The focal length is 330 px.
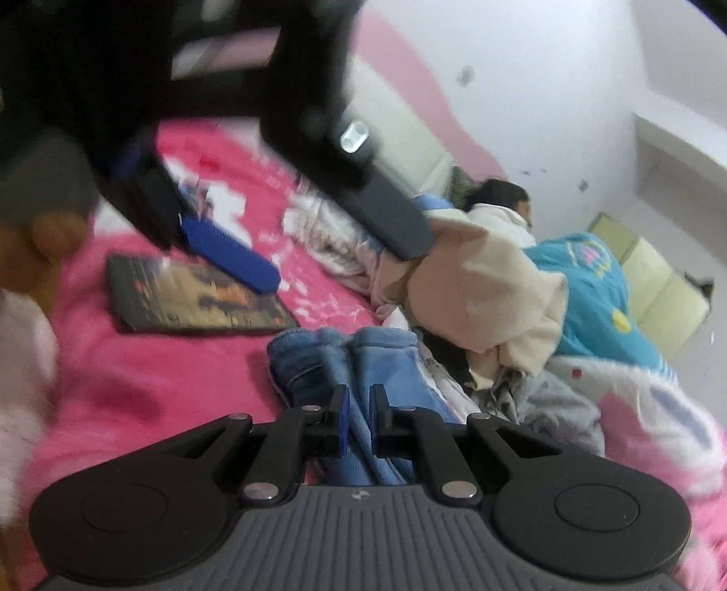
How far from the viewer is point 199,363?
0.184 meters

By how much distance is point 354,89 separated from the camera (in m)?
0.783

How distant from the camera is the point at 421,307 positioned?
49.5cm

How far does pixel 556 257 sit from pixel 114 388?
30.02 inches

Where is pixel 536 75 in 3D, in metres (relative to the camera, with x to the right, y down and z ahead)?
(0.749, -1.008, 1.038)

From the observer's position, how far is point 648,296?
158.6 cm

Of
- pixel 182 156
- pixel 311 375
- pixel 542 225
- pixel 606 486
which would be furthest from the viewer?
pixel 542 225

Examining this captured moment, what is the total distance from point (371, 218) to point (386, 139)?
0.977m

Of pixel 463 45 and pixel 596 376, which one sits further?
pixel 463 45

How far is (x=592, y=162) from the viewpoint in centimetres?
156.6

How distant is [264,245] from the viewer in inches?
16.01

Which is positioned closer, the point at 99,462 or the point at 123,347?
the point at 99,462

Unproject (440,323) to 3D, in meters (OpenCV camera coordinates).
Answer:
(0.115, 0.015, 0.486)

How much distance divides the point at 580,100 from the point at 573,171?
44.5 centimetres

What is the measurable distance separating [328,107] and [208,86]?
3.7cm

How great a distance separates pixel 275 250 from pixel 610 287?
67.5cm

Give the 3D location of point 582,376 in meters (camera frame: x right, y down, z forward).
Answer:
(0.403, 0.116, 0.517)

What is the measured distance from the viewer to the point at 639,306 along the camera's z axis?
1.615 meters

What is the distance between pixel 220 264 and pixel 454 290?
35.9 centimetres

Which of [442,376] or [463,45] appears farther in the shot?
[463,45]

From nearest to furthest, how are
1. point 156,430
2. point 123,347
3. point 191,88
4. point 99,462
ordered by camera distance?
point 191,88
point 99,462
point 156,430
point 123,347

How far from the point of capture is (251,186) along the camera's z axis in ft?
1.832

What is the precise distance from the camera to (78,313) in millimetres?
148
